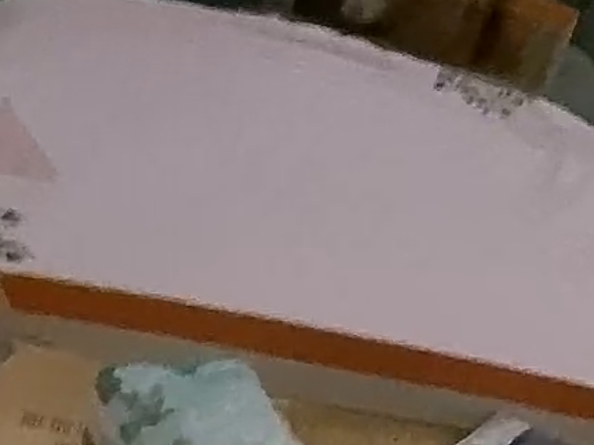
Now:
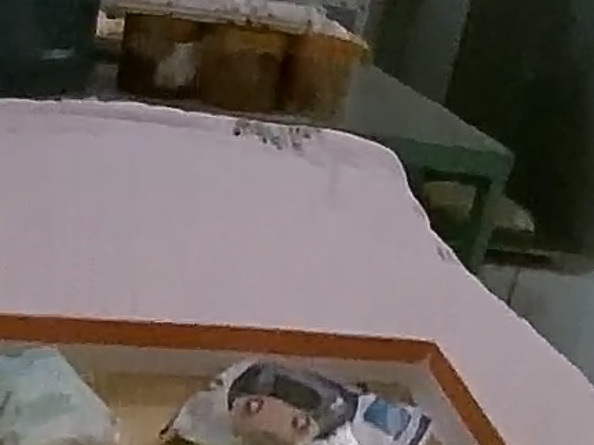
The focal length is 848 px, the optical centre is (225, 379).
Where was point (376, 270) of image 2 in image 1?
out of view
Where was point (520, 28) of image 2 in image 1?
out of view
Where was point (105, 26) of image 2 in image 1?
out of view
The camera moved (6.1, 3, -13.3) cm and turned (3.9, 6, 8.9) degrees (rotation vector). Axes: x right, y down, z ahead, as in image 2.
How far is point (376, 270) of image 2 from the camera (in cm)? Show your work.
Match in image 1: out of view, so can't triangulate
Depth ~ 63.5 cm
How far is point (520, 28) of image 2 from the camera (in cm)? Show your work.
Match in image 1: out of view, so can't triangulate
Depth ~ 188.2 cm
